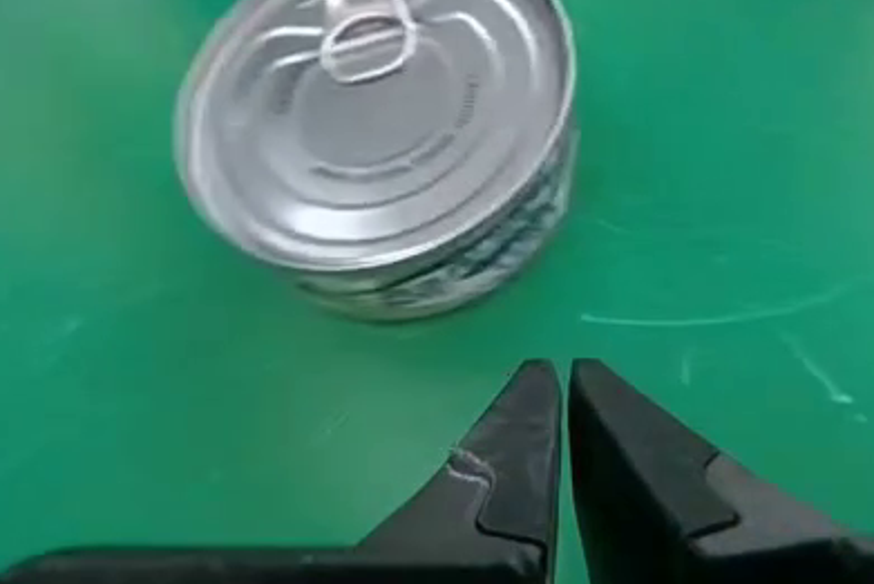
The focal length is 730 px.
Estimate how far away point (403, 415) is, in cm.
15.9
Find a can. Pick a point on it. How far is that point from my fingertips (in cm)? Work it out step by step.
Where the fingertips would meet: pixel (577, 399), depth ≈ 10.9 cm
Can: pixel (381, 110), depth ≈ 14.9 cm
Ahead = object depth - fingertip depth = 14.9 - 10.9 = 4.0 cm
Right of the fingertips ≈ -3.6 cm
Down from the fingertips ≈ -5.2 cm
Distance = √(ahead² + right² + down²) = √(4.0² + (-3.6)² + (-5.2)²) = 7.5 cm
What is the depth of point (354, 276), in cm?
14.0
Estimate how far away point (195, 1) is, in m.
0.223
